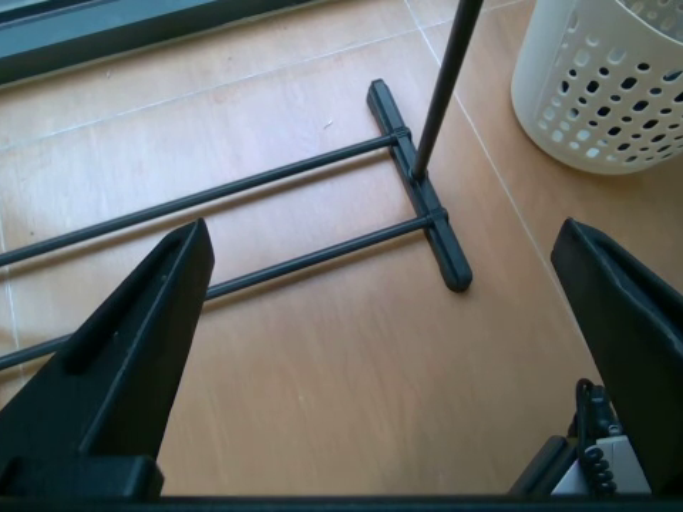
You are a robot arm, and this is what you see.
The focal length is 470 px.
Input: How far into the scene is the surface at (x=329, y=265), counting from the camera? A rough figure will do.
Output: 0.74 metres
Input: Guess how far the surface at (x=484, y=420) is from the lens. A rough figure will do.
Output: 0.66 metres
Input: Report the point-to-point distance between the surface at (x=214, y=43) and the surface at (x=517, y=130). A rough figure will do.
Output: 0.59 metres
Input: How big is the depth gap between the surface at (x=517, y=130) and the surface at (x=454, y=477)? A rough figure will do.
Output: 0.18 metres
Input: For this image, determine the depth of the surface at (x=367, y=172). A rough figure will do.
Output: 0.79 metres
Input: Say the depth of the surface at (x=214, y=43). A rough figure will do.
Output: 0.88 metres
Input: Need depth of the surface at (x=135, y=177) from the camera. A rough figure will do.
Output: 0.78 metres
